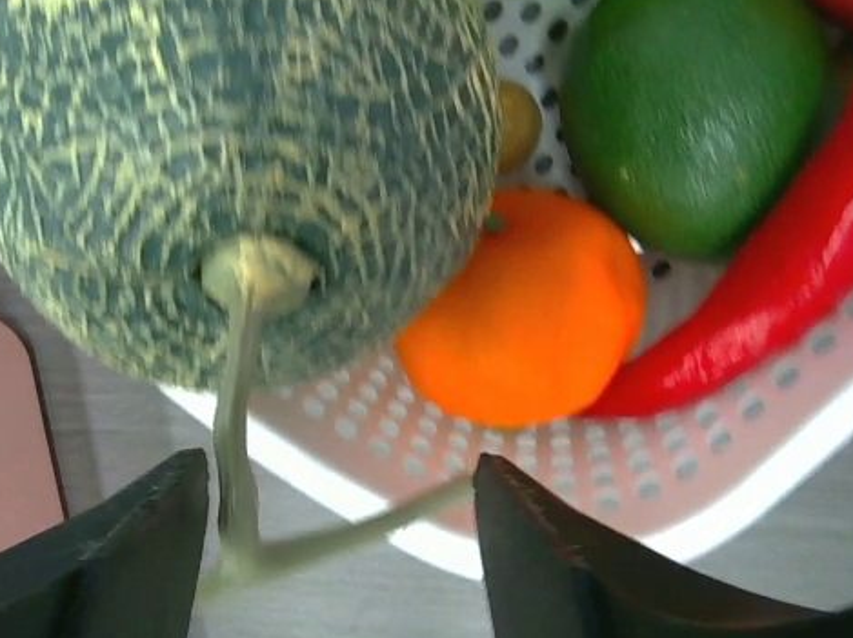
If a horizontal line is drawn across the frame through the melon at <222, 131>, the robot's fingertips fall below it.
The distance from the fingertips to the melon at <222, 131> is 71mm.
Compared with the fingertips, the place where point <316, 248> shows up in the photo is higher.
